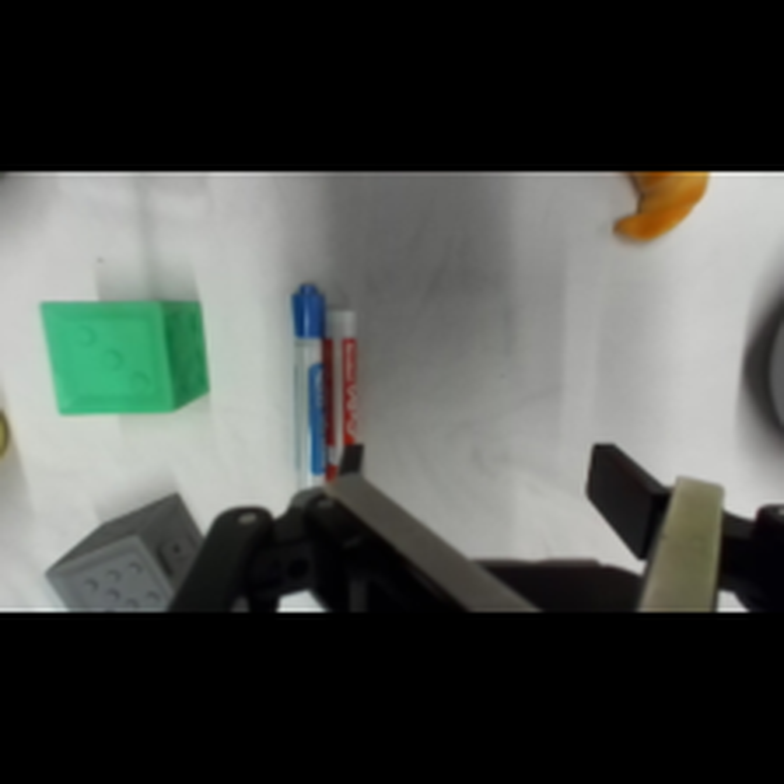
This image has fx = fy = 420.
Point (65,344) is 4.8 centimeters above the table.
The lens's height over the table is 26.3 centimeters.
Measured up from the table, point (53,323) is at 4.9 centimeters.
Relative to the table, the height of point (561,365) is 0.0 centimeters.
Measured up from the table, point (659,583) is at 19.9 centimeters.
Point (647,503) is 16.1 centimeters above the table.
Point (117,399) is 4.9 centimeters above the table.
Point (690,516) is 17.9 centimeters above the table.
